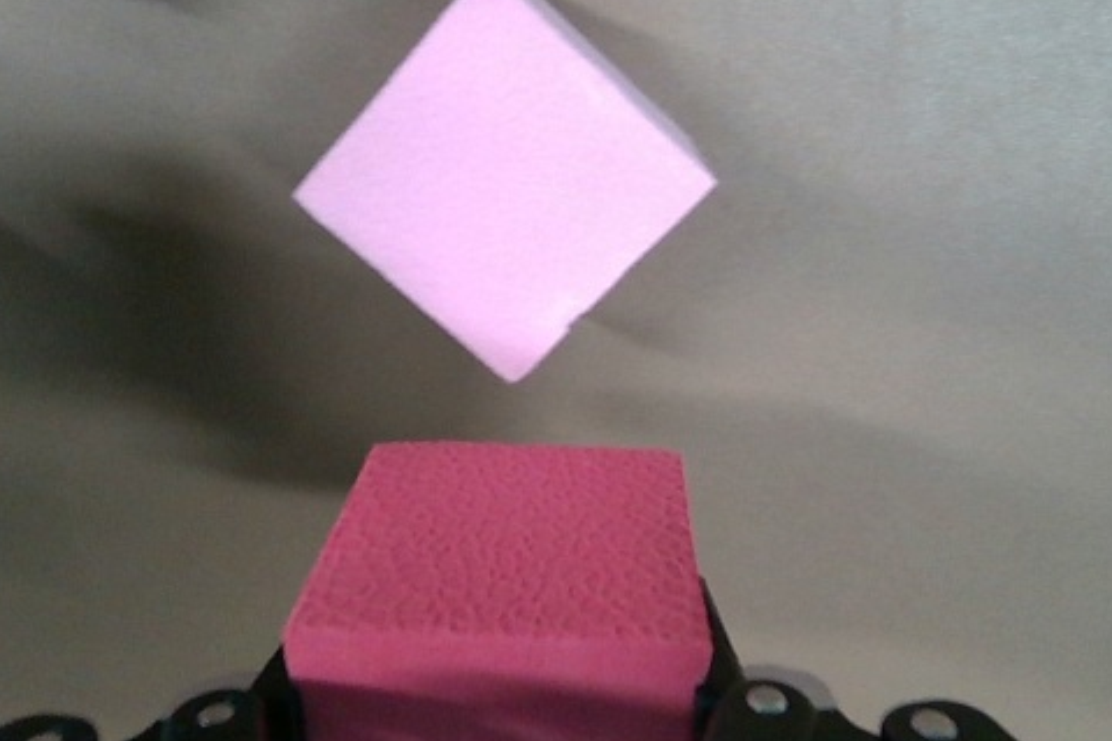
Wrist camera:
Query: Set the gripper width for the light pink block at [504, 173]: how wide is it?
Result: I'd put it at 5.8 cm.
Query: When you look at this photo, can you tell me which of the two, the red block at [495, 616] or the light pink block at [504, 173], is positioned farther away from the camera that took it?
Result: The light pink block is further away.
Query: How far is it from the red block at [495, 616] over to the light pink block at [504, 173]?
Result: Roughly 8.4 cm.
